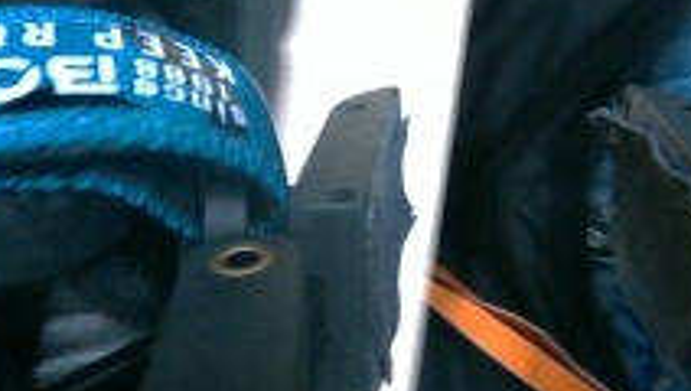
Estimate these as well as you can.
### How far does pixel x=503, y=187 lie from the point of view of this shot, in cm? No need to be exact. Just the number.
25

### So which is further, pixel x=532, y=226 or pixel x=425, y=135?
pixel x=532, y=226

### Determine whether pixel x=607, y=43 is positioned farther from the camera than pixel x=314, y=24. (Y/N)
Y

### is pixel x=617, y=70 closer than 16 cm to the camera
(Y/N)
N

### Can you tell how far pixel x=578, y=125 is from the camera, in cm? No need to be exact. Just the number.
25

